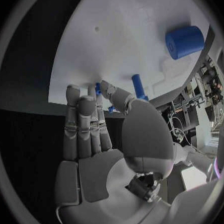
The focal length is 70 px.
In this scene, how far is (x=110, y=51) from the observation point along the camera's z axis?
0.079 m

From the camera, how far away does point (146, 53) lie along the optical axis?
8.7 centimetres

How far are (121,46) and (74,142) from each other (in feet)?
0.389

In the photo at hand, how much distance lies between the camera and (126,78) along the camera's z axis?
0.140 metres

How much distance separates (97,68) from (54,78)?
79 millimetres

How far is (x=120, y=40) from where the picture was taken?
66 millimetres

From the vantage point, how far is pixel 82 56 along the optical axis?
75 millimetres

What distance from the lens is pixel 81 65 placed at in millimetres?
88

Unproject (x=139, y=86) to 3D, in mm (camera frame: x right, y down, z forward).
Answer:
(51, -39, 118)

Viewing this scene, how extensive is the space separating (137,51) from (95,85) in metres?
0.096

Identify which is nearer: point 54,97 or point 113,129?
point 54,97

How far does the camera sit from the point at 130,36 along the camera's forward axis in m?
0.062

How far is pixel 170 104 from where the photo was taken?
41.51 inches

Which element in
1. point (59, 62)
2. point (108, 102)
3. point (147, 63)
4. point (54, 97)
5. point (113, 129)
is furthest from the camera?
point (113, 129)

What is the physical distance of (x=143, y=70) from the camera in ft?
0.408

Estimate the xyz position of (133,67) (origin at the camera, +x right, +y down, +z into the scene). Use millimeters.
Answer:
(41, -68, 114)

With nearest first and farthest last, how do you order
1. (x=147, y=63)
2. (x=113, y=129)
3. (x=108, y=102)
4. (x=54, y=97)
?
(x=147, y=63) → (x=54, y=97) → (x=108, y=102) → (x=113, y=129)

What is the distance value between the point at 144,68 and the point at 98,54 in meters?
0.093

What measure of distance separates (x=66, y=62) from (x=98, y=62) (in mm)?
48

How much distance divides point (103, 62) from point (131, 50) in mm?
45

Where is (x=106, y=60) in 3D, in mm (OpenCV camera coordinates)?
(-9, -63, 91)

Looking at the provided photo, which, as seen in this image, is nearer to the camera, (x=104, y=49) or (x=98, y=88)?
(x=104, y=49)
